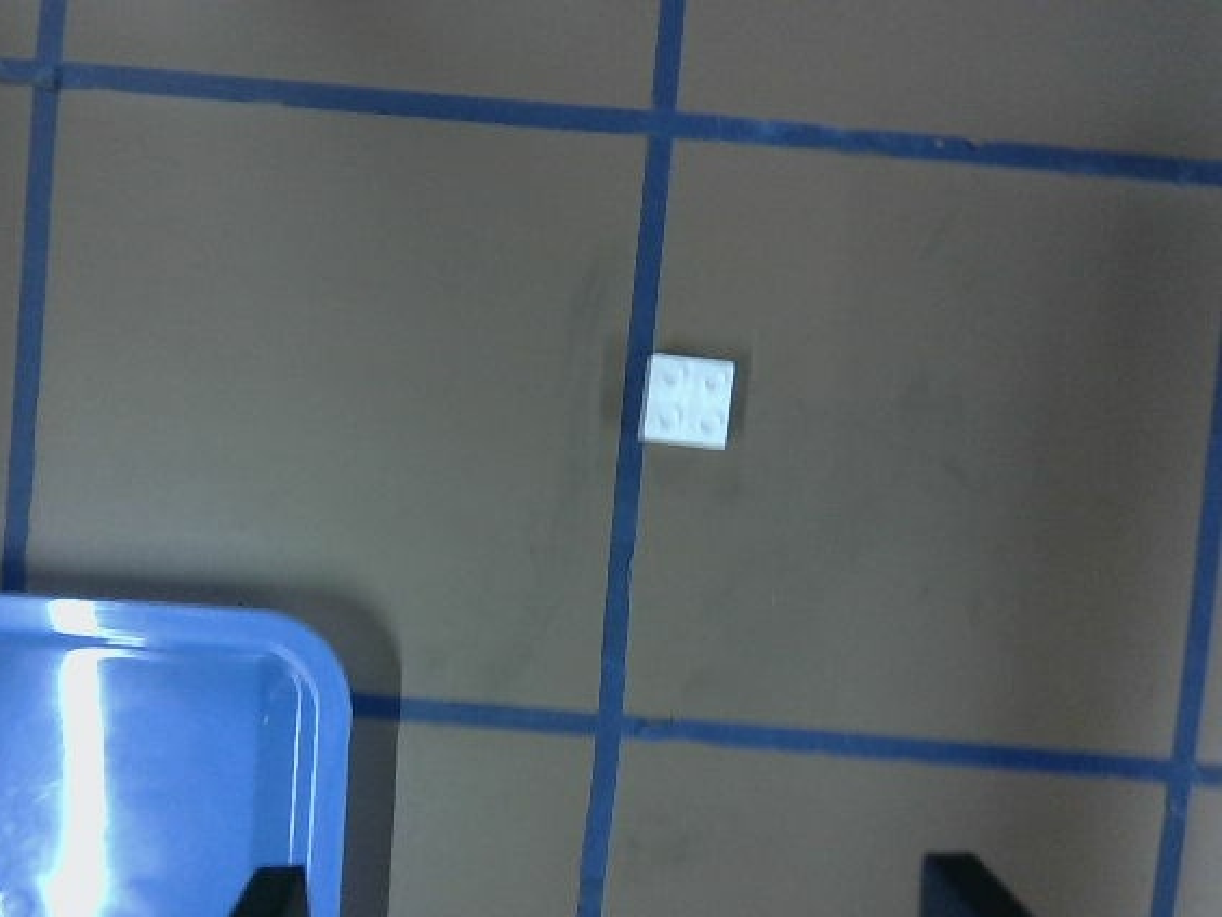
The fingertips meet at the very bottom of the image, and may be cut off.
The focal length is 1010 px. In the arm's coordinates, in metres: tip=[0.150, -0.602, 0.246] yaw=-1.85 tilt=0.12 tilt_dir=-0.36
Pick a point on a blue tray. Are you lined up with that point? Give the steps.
Blue tray: pixel (325, 714)
Going straight down, the gripper lands at: (561, 662)
Error right in the image ~ -0.089 m
Error up in the image ~ -0.012 m
Image right, in the arm's axes = (cos(yaw), sin(yaw)) = (cos(-1.85), sin(-1.85)) = (-0.276, -0.961)
Image up, in the arm's axes = (-sin(yaw), cos(yaw)) = (0.961, -0.276)
Move = error right * image right + error up * image up = -0.089 * (-0.276, -0.961) + (-0.012) * (0.961, -0.276) = (0.013, 0.089) m
New position = tip + move = (0.150, -0.602) + (0.013, 0.089) = (0.163, -0.513) m
Length of the move = sqrt(0.013**2 + 0.089**2) = 0.090 m
Lined up (within 0.02 m)? 0.090 >= 0.02, so no
